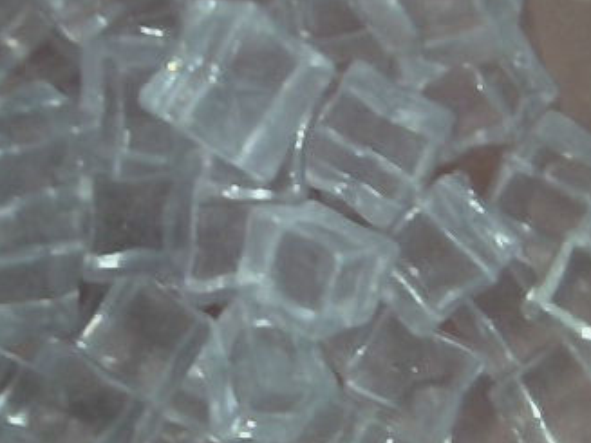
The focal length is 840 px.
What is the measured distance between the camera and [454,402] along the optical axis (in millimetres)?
194

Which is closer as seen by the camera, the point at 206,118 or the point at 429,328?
the point at 206,118

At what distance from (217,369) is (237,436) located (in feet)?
0.050

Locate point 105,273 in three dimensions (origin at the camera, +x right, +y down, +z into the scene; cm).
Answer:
(-3.9, 1.1, 17.1)

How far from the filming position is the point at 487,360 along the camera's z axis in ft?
0.631

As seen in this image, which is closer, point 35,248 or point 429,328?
point 35,248

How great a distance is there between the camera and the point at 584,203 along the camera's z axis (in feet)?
0.599

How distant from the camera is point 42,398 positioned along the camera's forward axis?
16.7cm

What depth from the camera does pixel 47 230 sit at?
6.39 inches

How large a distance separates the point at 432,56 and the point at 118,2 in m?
0.064

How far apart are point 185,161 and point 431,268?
0.058 metres

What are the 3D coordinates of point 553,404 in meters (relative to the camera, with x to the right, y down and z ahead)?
(0.056, 0.040, 0.188)

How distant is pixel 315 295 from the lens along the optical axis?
17.7cm

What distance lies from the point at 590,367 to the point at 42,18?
13.2 centimetres

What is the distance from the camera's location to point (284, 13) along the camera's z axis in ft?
0.543

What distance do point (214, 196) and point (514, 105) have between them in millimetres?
65

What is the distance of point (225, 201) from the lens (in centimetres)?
17.5

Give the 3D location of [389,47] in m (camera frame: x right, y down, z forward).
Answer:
(0.019, -0.035, 0.171)

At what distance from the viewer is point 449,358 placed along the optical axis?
0.628ft

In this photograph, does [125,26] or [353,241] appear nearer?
[125,26]
